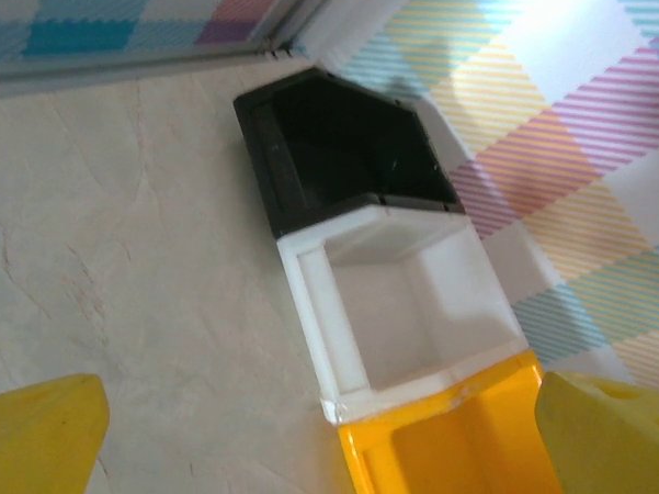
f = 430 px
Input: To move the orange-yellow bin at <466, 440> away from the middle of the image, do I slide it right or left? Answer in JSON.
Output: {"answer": "right"}
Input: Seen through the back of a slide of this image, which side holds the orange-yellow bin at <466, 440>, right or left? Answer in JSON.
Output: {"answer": "left"}
